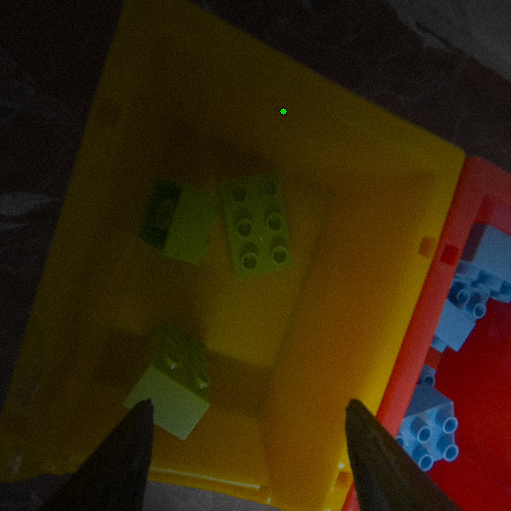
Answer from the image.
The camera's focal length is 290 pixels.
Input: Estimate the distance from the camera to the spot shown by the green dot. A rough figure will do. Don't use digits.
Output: four inches
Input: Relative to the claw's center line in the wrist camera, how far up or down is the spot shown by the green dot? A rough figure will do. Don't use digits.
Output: up three inches
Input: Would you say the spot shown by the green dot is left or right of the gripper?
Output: right
